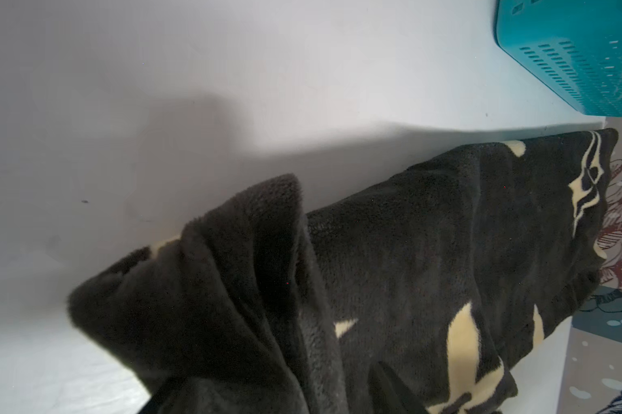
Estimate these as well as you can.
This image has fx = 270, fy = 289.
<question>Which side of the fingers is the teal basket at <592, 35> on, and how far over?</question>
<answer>right: 228 mm</answer>
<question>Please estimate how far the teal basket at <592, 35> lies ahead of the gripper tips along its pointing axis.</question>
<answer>177 mm</answer>
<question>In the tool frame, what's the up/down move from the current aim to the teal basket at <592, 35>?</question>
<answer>up: 112 mm</answer>
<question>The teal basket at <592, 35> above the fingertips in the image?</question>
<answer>yes</answer>
